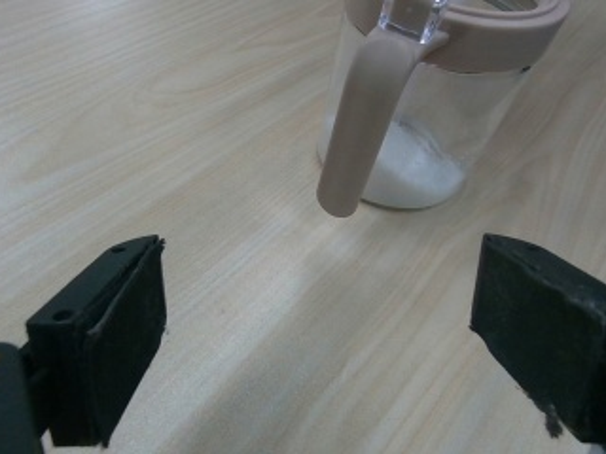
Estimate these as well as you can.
Give the depth of point [213, 36] relative to the camera. No need to be exact. Write numbers in words. -> twenty-eight centimetres
Camera distance of point [561, 67]? No need to be exact. Write numbers in words. -> thirty-two centimetres
How much farther away does point [332, 301] sit than point [531, 352]? No need to be exact. Write numbers in words. -> nine centimetres
Range to point [464, 125]? No need to be exact. Write numbers in words. -> seventeen centimetres
